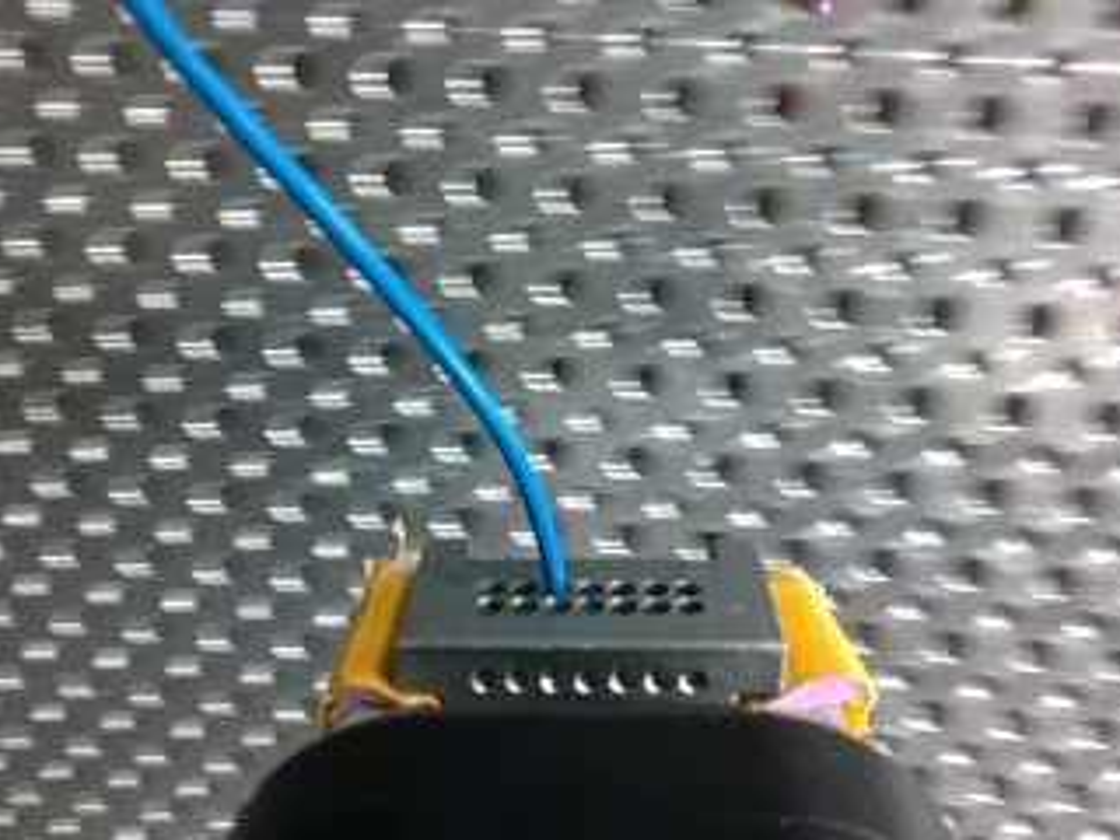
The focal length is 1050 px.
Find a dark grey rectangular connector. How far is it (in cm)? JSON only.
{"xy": [659, 638], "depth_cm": 11.0}
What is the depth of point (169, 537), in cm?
26.8
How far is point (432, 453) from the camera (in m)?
0.250
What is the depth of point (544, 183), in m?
0.223
